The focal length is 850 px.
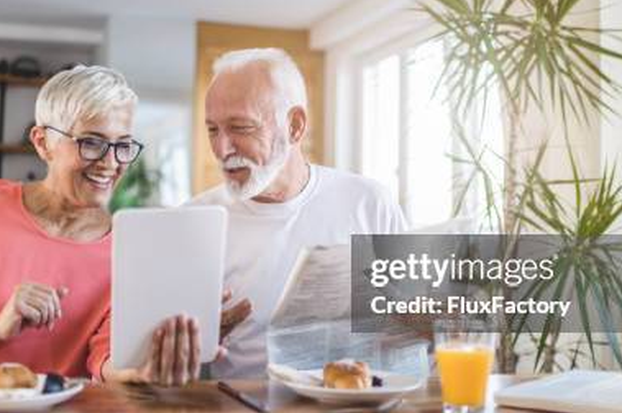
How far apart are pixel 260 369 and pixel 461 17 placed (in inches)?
57.6

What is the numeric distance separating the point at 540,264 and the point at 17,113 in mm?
5513

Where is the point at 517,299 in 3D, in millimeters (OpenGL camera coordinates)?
(731, -327, -3072)

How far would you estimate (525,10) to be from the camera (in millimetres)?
4064

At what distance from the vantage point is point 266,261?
84.0 inches

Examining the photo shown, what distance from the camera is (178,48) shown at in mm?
6380

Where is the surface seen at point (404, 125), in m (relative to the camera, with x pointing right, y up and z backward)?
(0.63, 0.55, -5.79)

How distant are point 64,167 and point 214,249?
68 cm

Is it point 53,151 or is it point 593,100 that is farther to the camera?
point 593,100

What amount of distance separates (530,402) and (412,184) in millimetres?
4383

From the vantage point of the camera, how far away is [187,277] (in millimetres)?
1260

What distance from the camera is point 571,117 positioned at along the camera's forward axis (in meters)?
3.49

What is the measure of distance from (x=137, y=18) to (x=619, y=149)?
4034 mm

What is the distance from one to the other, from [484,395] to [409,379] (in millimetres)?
156

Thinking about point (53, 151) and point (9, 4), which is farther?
point (9, 4)

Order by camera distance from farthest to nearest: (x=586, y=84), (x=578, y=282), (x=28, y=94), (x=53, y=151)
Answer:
1. (x=28, y=94)
2. (x=586, y=84)
3. (x=578, y=282)
4. (x=53, y=151)

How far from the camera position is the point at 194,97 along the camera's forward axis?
6.50 m

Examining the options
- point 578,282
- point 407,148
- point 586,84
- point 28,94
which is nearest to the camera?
point 578,282

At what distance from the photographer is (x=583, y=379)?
58.0 inches

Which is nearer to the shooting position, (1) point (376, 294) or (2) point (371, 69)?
(1) point (376, 294)

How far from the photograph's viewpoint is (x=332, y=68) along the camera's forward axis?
6674 mm

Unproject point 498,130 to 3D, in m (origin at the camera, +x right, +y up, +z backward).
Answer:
(0.99, 0.41, -4.57)

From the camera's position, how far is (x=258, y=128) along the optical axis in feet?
6.98
